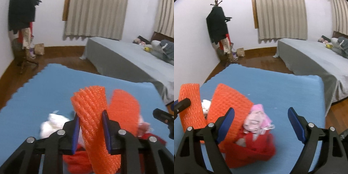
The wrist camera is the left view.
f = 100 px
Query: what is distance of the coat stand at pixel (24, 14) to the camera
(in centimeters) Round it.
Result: 88 cm
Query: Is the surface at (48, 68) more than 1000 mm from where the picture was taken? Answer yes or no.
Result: no
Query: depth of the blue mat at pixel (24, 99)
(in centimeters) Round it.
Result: 30 cm
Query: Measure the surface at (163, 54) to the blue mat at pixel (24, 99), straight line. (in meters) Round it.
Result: 2.00 m
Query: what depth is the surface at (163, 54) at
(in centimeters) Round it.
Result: 138 cm
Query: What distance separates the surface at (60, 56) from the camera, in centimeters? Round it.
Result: 210 cm
